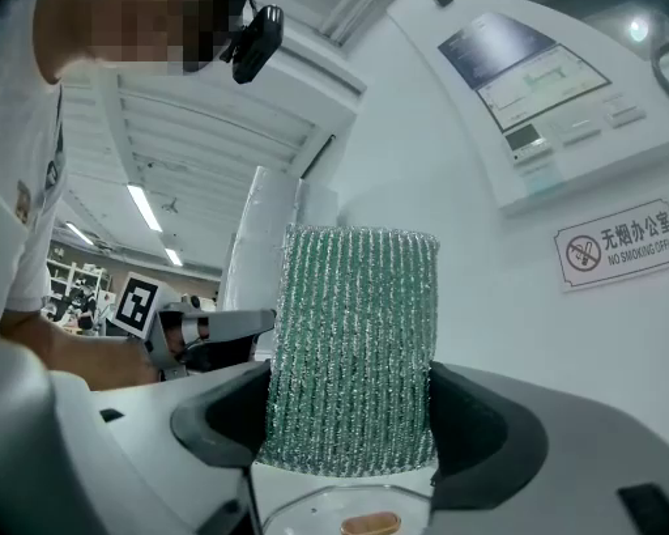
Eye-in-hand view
[INFO] the surface at <289, 400> distance from lens: 9 cm.
[INFO] range to the surface at <328, 296>: 10 cm.
[INFO] which farther the surface at <322, 127> vs the surface at <401, 289>: The surface at <322, 127>.
